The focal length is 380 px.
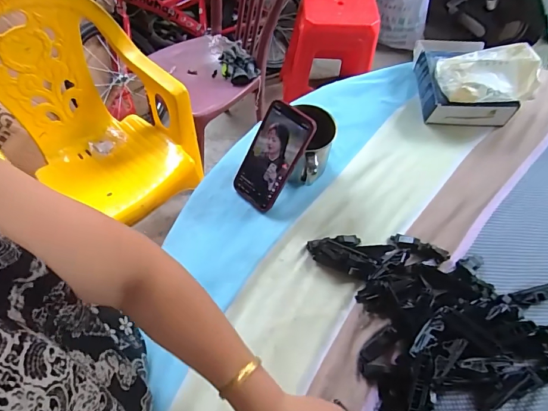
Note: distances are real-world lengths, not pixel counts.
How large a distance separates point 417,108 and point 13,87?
1.117 metres

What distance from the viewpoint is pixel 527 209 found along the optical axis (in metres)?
0.652

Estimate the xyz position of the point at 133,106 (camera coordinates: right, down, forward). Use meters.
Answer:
(-0.703, -0.494, 1.822)

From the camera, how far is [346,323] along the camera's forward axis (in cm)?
52.0

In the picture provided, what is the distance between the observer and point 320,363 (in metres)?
0.488

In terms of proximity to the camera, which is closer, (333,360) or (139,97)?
(333,360)

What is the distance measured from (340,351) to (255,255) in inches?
6.66

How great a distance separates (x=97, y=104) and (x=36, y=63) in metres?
0.223

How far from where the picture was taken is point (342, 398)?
46.8 centimetres

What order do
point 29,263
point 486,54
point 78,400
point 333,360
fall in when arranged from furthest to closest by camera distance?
1. point 486,54
2. point 333,360
3. point 78,400
4. point 29,263

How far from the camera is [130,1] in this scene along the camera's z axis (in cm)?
175.3

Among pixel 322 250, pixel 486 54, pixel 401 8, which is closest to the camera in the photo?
pixel 322 250

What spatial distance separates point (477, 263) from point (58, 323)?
549 mm

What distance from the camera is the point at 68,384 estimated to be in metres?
0.232

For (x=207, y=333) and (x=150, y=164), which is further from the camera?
(x=150, y=164)

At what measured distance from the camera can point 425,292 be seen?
0.526 m

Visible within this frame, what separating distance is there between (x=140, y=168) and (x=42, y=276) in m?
1.037

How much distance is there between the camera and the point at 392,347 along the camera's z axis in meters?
0.509

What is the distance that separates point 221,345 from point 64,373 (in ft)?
0.515

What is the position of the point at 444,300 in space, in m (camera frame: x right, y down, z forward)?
(0.220, 0.125, 0.520)

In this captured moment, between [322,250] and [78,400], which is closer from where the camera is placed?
[78,400]

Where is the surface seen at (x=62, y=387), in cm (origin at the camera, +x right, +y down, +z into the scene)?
(-13.3, 11.4, 22.5)

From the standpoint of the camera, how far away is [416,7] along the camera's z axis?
2.166 metres
